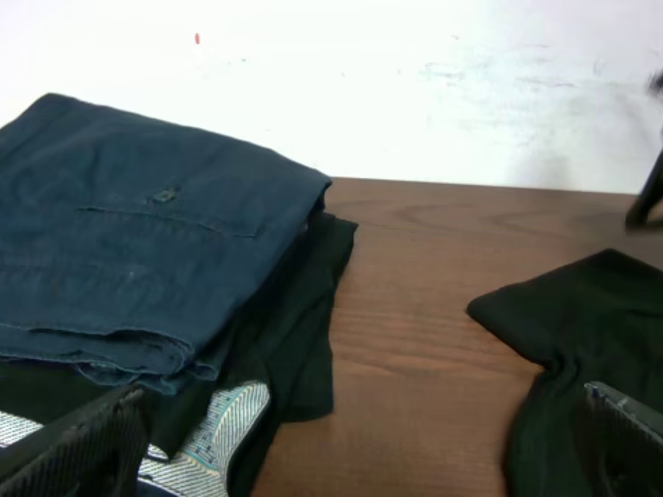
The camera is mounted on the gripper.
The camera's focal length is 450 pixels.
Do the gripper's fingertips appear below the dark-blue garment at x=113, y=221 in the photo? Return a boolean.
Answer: True.
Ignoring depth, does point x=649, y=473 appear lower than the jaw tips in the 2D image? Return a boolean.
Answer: True.
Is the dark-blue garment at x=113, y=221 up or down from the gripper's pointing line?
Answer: In gripper coordinates, pointing straight at the dark-blue garment at x=113, y=221 requires the gripper to move down.
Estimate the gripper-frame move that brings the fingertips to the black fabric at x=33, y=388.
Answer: In the end effector's frame, the offset from the fingertips to the black fabric at x=33, y=388 is 16.6 cm to the left, 8.9 cm down and 9.9 cm forward.
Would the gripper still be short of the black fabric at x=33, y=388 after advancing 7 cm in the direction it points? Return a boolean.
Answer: True
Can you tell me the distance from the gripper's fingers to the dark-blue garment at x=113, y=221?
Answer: Estimated at 23.8 cm.
